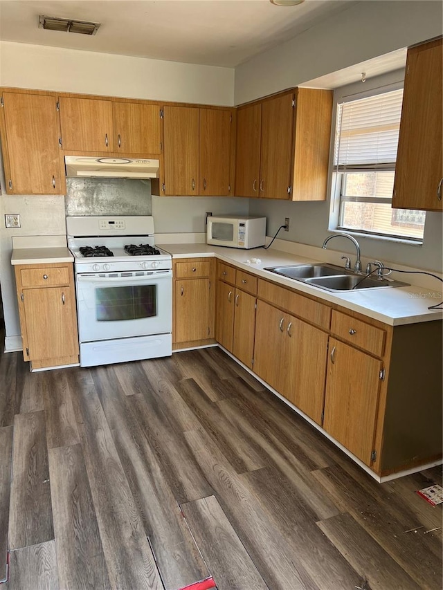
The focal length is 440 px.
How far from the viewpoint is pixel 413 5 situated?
2201 mm

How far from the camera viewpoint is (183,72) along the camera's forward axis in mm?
3967

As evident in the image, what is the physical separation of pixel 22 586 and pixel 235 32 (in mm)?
3438

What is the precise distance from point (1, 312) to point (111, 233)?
1956mm

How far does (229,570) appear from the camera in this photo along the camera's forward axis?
1.80m

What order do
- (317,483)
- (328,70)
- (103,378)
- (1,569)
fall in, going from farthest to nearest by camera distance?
1. (103,378)
2. (328,70)
3. (317,483)
4. (1,569)

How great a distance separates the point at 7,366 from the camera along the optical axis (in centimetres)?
371

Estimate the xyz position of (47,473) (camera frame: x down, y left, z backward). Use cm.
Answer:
(97, 94, -238)

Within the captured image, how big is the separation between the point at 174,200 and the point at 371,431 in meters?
2.92

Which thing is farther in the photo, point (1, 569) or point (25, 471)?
point (25, 471)

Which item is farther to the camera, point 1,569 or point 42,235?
point 42,235

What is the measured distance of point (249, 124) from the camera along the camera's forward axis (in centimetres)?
397

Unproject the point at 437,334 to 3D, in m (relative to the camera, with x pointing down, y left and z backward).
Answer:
(0.20, -1.10, -2.25)

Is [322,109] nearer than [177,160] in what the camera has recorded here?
Yes

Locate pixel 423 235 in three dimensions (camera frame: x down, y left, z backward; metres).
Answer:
(-0.36, -1.23, -2.68)

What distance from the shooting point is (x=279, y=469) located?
8.02 ft

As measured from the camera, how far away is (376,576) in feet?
5.84

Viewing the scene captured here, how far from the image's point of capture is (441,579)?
176cm

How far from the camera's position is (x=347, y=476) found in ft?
7.86

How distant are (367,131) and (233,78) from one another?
66.5 inches

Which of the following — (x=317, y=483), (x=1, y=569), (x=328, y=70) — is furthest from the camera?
(x=328, y=70)

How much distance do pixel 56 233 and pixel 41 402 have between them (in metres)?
1.57

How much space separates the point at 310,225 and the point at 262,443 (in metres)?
1.87
